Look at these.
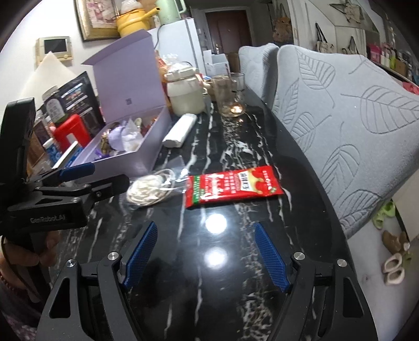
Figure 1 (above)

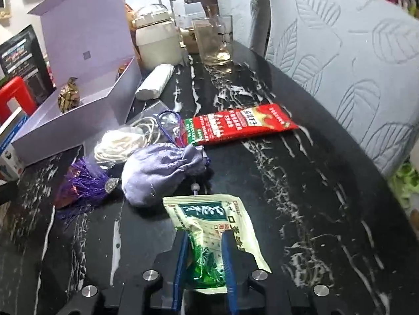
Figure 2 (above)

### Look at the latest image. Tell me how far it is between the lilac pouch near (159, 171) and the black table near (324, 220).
Around 5.4 inches, point to point.

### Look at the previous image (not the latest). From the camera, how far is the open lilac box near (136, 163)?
Estimated at 10.5 inches.

